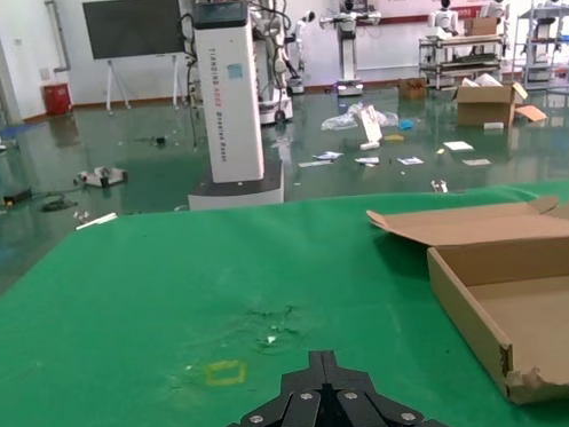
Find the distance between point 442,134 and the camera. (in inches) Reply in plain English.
Measured from the camera, point 442,134 is 157.9in away.
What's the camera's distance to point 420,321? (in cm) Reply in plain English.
From the viewpoint of this photo, point 420,321 is 47.8cm away.
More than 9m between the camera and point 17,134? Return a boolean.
False
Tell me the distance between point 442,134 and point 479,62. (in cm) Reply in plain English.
The actual distance between point 442,134 and point 479,62 is close to 189.2cm.
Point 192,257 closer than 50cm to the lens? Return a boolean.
False
